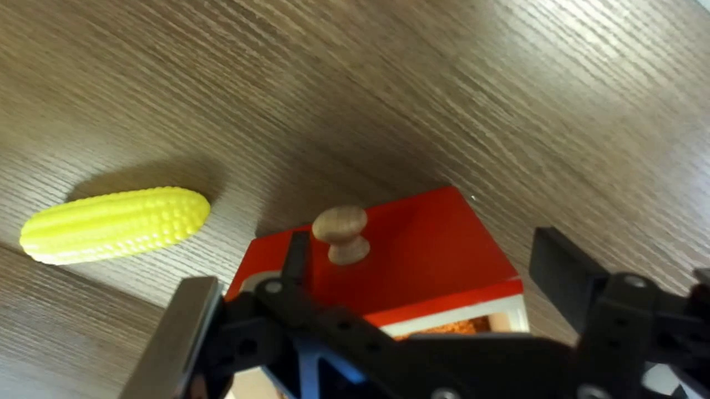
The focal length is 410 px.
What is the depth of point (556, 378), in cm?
8.1
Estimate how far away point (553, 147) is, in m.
0.208
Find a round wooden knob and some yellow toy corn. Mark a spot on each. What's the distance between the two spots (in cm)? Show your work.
Round wooden knob: at (341, 226), depth: about 17.0 cm
Yellow toy corn: at (116, 224), depth: about 19.4 cm
Offset across the image: about 10.9 cm
Depth offset = 19.4 - 17.0 = 2.4 cm
Distance = sqrt(offset across the image^2 + depth offset^2) = sqrt(10.9^2 + 2.4^2) = 11.2 cm
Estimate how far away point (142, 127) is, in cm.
20.5
